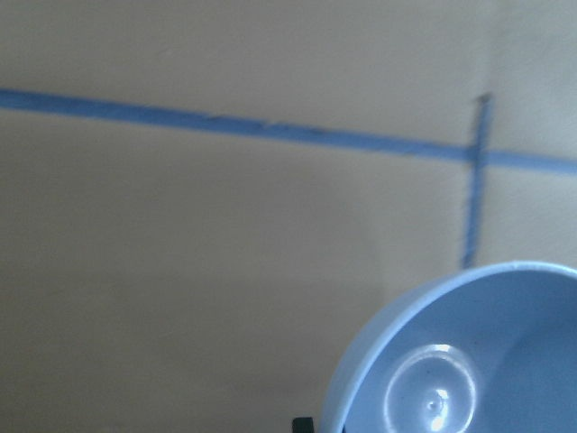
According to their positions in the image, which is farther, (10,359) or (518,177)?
(518,177)

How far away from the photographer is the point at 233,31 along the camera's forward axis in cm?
23.8

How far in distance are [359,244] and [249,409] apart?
11.4 centimetres

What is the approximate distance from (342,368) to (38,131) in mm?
189

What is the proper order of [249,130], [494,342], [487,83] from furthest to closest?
1. [487,83]
2. [249,130]
3. [494,342]

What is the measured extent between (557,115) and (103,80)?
29.2cm

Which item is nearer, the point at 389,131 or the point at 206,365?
the point at 206,365

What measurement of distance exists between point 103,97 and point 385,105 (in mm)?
162

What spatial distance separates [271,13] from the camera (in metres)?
0.24

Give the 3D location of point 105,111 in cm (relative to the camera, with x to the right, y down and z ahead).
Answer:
(-9.7, -5.7, 22.2)

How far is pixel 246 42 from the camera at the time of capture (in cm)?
24.0

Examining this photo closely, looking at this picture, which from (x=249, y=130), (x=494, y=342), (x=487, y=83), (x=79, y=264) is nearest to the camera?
(x=494, y=342)

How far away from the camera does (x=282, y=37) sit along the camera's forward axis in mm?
245

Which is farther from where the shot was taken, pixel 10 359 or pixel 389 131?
pixel 389 131

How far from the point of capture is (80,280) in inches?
8.54

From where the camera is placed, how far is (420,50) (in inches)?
10.47

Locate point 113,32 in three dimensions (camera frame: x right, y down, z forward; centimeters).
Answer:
(-9.4, -10.0, 22.3)

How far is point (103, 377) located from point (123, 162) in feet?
0.37

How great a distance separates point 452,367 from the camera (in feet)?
0.65

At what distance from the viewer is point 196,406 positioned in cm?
22.8

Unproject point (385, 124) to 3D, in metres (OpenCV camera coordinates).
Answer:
(0.060, -0.059, 0.259)

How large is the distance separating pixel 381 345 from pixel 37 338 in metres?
0.17

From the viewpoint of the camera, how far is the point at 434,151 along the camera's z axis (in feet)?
0.87
